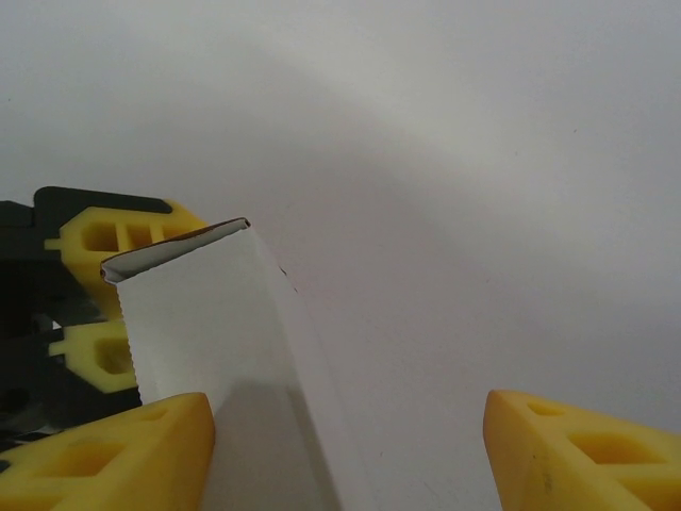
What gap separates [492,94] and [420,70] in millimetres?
41

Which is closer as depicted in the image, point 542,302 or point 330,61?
point 542,302

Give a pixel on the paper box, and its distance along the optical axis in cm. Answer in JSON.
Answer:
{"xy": [203, 330], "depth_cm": 10.0}

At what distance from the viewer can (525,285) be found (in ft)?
0.604

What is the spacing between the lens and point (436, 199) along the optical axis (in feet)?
0.667

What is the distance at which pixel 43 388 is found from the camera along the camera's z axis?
3.78 inches

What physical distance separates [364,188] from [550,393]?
0.407ft

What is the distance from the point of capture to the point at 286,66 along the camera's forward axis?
0.244 m

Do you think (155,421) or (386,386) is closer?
(155,421)

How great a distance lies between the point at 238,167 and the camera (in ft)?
0.744

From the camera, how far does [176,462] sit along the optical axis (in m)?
0.076

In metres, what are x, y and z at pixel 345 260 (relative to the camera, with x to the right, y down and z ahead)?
(0.001, 0.003, 0.201)

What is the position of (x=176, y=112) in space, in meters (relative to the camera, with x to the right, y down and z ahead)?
(-0.099, -0.085, 0.246)

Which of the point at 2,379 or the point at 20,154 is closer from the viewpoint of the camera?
the point at 2,379

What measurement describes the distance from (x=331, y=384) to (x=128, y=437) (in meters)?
0.119

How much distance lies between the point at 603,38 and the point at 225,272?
0.235 m

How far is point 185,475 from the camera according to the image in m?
0.080

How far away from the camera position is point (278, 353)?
0.096 metres
